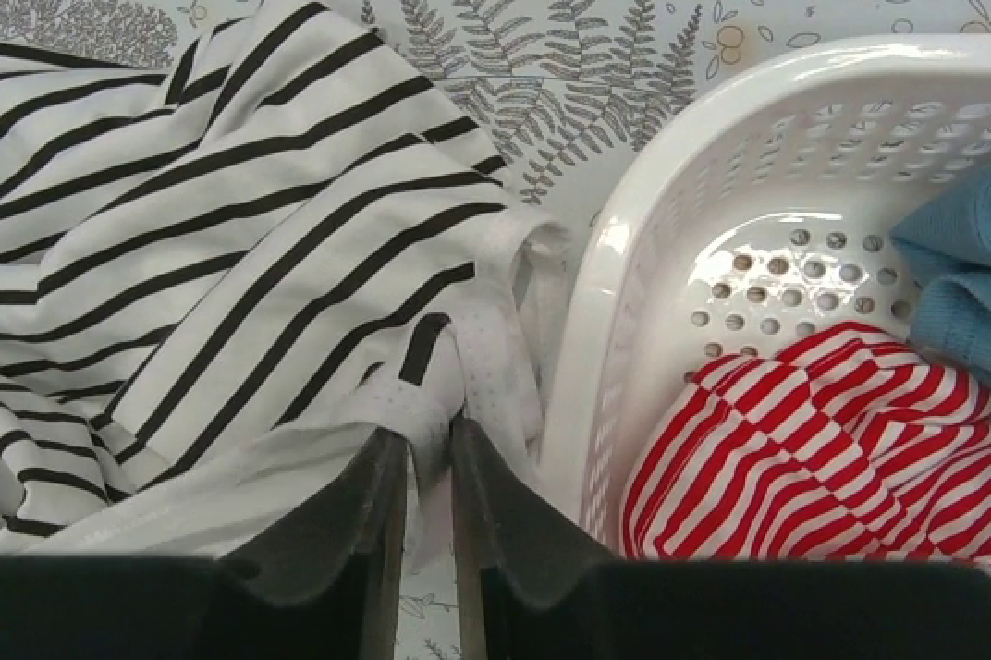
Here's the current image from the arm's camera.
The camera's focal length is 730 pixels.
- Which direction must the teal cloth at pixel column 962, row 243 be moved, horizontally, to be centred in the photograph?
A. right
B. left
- B. left
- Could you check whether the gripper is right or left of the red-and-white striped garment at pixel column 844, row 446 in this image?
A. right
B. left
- B. left
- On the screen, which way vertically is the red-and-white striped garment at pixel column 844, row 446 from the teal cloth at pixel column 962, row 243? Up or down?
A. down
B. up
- A. down
